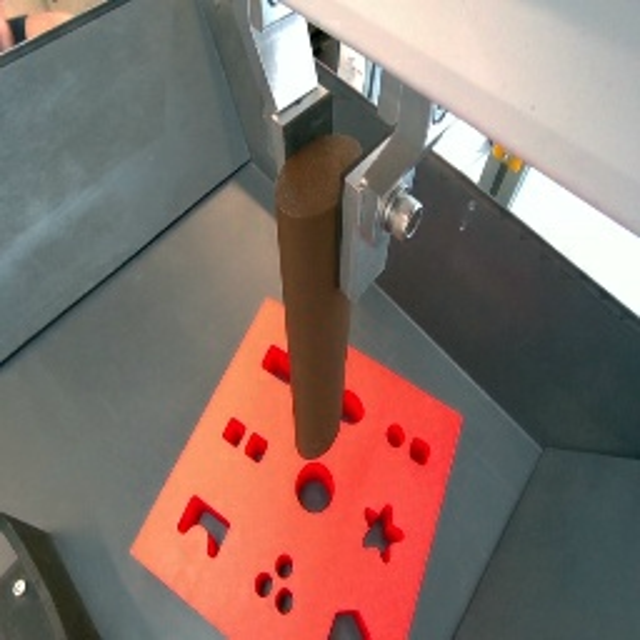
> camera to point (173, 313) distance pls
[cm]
48.6
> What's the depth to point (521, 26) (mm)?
60
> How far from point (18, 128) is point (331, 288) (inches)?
19.0
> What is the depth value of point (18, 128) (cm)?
44.2
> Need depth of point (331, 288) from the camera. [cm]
14.3
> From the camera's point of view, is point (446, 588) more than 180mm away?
Yes
